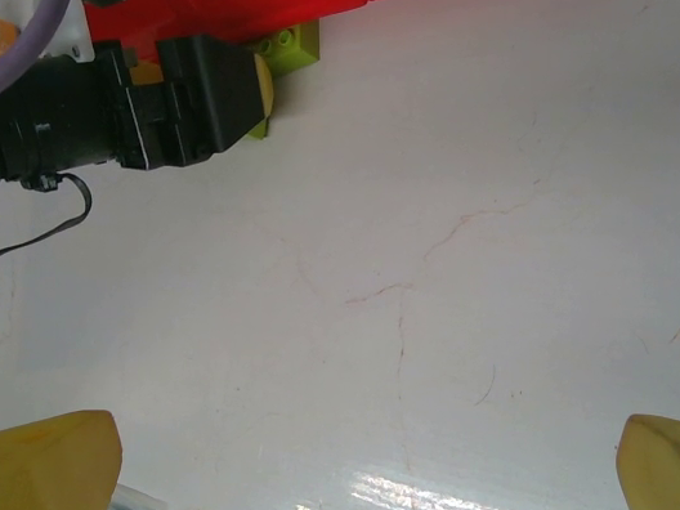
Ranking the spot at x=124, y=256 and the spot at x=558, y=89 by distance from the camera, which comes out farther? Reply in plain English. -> Between the spot at x=124, y=256 and the spot at x=558, y=89, the greater distance from the camera belongs to the spot at x=124, y=256.
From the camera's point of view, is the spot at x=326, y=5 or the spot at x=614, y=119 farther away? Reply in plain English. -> Comparing how far the spot at x=614, y=119 and the spot at x=326, y=5 are from the camera, the farther is the spot at x=326, y=5.
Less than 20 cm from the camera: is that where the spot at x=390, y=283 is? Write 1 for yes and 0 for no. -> 0
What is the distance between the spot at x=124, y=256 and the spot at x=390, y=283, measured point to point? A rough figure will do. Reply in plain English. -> A string stretched from the spot at x=124, y=256 to the spot at x=390, y=283 would measure 25 cm.
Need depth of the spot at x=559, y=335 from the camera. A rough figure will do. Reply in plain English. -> The camera depth at the spot at x=559, y=335 is 22 cm.
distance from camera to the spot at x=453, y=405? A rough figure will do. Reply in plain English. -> The spot at x=453, y=405 appears at a camera distance of 24 cm.
